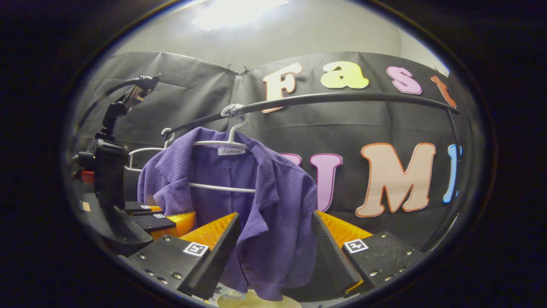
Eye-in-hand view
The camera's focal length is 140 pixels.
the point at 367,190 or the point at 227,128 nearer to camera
Closer: the point at 367,190
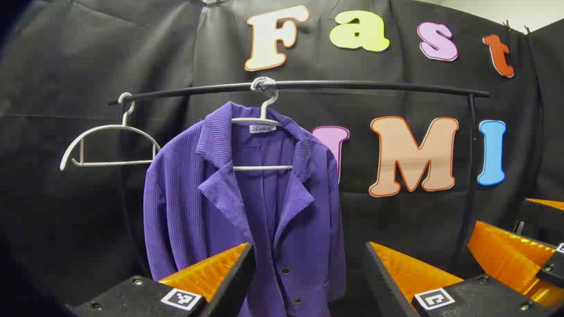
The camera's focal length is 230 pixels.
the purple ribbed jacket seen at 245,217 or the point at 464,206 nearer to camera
Closer: the purple ribbed jacket seen at 245,217
